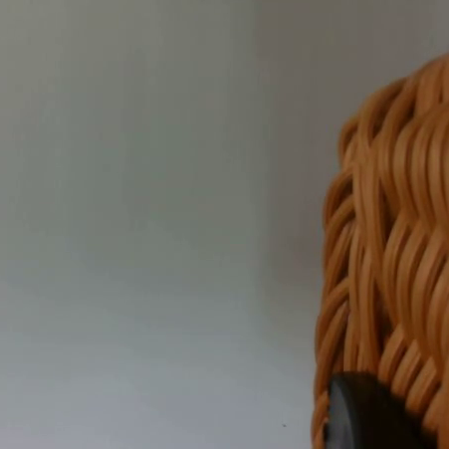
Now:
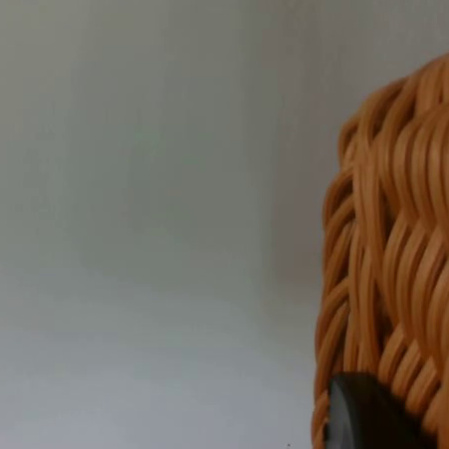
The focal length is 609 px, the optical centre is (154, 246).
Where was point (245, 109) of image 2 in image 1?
[219, 86]
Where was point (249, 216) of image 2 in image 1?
[228, 196]
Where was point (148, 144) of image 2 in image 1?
[120, 127]
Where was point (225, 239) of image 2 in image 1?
[204, 221]
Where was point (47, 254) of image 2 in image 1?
[20, 245]
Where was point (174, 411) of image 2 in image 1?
[160, 397]
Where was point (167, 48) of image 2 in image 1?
[134, 26]
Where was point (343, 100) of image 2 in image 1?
[322, 71]
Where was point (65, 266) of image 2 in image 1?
[39, 256]
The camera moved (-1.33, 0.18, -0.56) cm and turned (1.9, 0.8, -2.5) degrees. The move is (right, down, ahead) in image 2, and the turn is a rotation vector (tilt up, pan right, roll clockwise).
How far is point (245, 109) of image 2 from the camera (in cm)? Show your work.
Same point in image 1: (219, 86)
Lens distortion: small
With the camera's turn undone = (219, 86) rotated by (-1.9, -0.8, 2.5) degrees = (216, 110)
Disparity in x = 216 - 245 = -29 px
Pixels from centre = 216 - 154 = 62 px
Depth = (focal length * move right - pixels from centre * move ahead) / disparity = (609 * (-1.33) - 62 * (-0.56)) / (-29) = (-809.97 - (-34.72)) / (-29) = -775.25 / (-29) = 26.7 cm
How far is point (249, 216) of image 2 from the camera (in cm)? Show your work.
Same point in image 1: (228, 196)
Lens distortion: small
With the camera's turn undone = (228, 196) rotated by (-1.9, -0.8, 2.5) degrees = (221, 219)
Disparity in x = 221 - 249 = -28 px
Pixels from centre = 221 - 154 = 67 px
Depth = (focal length * move right - pixels from centre * move ahead) / disparity = (609 * (-1.33) - 67 * (-0.56)) / (-28) = (-809.97 - (-37.52)) / (-28) = -772.45 / (-28) = 27.6 cm
